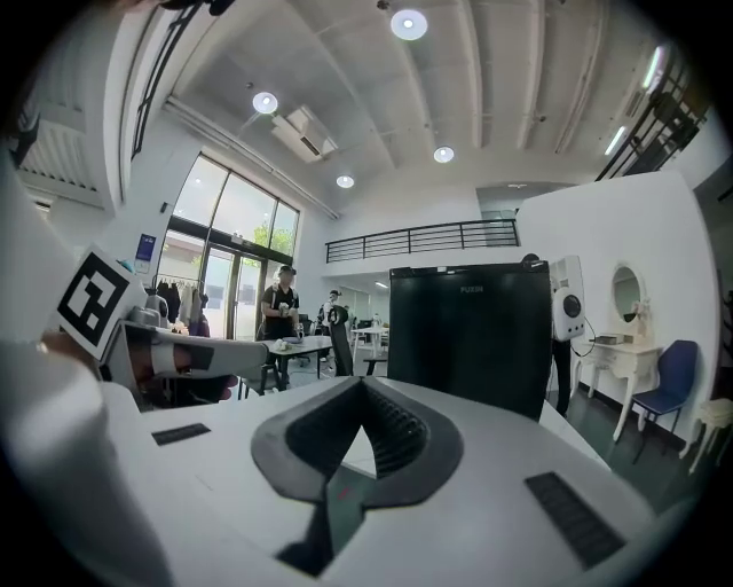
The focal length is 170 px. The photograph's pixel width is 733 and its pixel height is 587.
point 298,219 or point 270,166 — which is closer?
point 270,166

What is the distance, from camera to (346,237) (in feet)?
20.524

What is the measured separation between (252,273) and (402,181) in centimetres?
566.3

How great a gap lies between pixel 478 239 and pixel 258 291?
6.387 meters

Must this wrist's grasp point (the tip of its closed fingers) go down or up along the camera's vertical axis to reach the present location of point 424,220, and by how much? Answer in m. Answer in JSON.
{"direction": "up", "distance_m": 2.305}

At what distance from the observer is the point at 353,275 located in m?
6.060

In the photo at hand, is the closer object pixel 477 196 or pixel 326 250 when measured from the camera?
pixel 477 196

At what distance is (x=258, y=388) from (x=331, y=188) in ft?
23.278

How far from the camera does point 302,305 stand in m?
5.397

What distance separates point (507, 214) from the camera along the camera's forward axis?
474.1cm

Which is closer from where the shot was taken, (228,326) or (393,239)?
(228,326)

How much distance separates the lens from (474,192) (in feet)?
14.424

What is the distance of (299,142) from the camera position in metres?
3.603

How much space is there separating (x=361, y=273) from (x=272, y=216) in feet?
11.183

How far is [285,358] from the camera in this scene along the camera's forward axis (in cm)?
141.4

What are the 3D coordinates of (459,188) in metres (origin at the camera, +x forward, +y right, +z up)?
(4.590, 3.012, 3.284)

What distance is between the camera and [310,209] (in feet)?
19.098

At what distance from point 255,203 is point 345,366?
5.298 m

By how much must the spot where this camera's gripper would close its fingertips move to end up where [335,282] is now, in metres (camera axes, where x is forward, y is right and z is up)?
(6.759, -1.173, 0.452)

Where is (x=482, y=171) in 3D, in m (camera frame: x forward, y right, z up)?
(4.246, 3.795, 3.889)

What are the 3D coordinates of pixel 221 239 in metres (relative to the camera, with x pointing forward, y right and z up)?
(3.411, -3.466, 1.301)

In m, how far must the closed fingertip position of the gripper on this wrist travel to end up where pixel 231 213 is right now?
5.350

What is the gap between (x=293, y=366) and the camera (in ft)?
10.273

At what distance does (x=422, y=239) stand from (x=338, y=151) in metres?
3.901

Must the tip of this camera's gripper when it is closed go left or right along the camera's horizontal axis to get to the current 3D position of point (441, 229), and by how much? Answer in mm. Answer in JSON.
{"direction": "right", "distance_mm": 2314}
